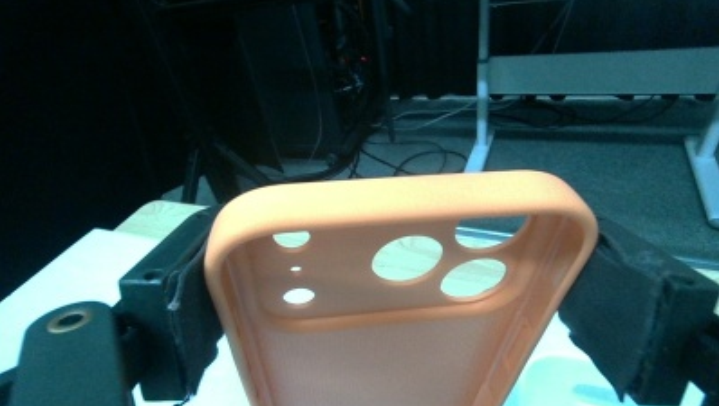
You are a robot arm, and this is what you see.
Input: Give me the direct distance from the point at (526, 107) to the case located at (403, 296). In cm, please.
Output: 209.0 cm
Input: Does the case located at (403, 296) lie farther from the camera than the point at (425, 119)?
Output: no
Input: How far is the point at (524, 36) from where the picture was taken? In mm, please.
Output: 1590 mm
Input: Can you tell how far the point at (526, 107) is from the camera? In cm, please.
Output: 194.8 cm
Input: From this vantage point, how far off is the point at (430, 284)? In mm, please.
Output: 84 mm
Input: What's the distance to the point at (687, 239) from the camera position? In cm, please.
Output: 117.6 cm
